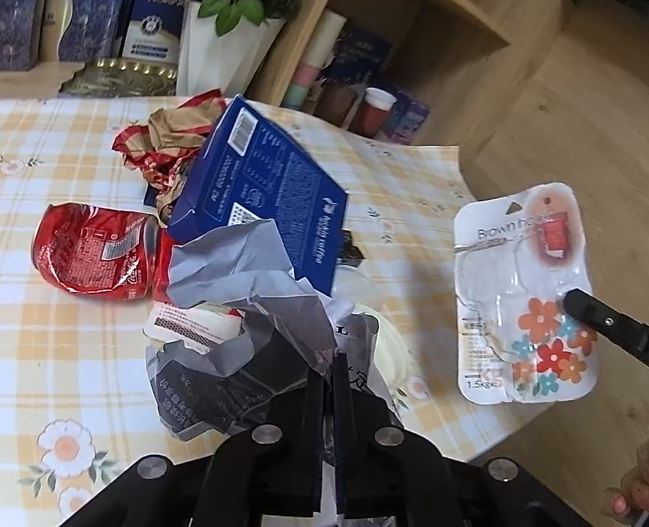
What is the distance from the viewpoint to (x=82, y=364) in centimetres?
21.2

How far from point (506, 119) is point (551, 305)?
28.30 inches

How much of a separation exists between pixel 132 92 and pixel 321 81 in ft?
1.430

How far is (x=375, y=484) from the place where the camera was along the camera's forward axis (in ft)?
0.206

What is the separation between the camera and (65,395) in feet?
0.627

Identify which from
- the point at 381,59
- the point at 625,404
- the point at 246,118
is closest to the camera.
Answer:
the point at 246,118

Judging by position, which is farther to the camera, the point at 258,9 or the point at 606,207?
the point at 606,207

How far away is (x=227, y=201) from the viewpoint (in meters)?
0.247

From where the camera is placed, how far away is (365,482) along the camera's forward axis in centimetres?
6.3

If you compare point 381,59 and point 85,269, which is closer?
point 85,269

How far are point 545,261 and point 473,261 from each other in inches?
2.34

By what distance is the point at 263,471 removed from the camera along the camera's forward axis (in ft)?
0.215

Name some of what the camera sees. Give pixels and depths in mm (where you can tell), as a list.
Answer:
- grey crumpled bag (238, 343)
- flat blister pack (520, 301): 247 mm

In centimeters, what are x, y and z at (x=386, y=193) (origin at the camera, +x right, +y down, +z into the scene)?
(9.9, -11.2, 57.8)

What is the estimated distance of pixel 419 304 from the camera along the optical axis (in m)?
0.419

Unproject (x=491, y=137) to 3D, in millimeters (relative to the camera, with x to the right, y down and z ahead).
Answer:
(412, -312, 814)

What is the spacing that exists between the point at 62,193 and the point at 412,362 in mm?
393

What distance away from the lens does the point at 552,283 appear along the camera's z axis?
0.760 feet
